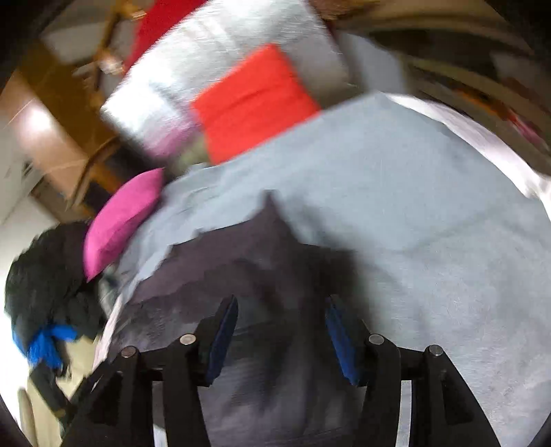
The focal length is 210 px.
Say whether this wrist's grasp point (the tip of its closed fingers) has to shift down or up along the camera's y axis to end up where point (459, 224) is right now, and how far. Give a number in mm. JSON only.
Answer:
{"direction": "up", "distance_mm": 50}

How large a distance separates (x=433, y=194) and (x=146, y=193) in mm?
645

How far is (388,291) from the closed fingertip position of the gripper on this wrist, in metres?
0.117

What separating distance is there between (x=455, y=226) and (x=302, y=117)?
0.504 meters

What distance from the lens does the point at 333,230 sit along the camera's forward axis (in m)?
0.257

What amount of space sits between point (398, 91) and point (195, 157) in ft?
3.077

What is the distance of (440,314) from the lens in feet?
0.450

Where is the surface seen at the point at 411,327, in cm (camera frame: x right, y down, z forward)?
(11.6, 7.9, 14.9)

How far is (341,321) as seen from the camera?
85 mm

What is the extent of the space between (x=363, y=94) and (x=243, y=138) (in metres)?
0.482

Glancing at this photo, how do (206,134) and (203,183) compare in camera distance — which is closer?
(203,183)

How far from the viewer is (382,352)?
0.062 meters

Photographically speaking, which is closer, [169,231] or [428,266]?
[428,266]

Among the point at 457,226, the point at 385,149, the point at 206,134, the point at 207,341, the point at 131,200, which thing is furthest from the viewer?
the point at 206,134

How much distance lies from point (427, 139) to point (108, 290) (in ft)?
3.259

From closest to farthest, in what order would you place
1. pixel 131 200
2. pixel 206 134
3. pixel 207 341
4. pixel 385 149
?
pixel 207 341, pixel 385 149, pixel 131 200, pixel 206 134

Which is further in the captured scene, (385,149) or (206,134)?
(206,134)

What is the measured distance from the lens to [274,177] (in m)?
0.400

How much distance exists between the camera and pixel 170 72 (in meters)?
0.539

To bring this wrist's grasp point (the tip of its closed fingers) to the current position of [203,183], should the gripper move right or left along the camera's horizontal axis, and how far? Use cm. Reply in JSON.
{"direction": "left", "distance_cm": 20.9}

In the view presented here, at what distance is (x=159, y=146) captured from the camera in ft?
2.655

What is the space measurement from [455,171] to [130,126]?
111.0 centimetres

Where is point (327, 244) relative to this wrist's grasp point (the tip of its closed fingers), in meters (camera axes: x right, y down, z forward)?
(0.056, -0.028, 0.120)

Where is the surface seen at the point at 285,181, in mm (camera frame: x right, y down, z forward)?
(10, -101, 371)

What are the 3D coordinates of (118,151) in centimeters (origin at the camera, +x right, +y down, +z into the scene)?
(-77.5, -41.5, 74.4)

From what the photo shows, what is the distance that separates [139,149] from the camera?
791 millimetres

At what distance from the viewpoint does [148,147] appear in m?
0.799
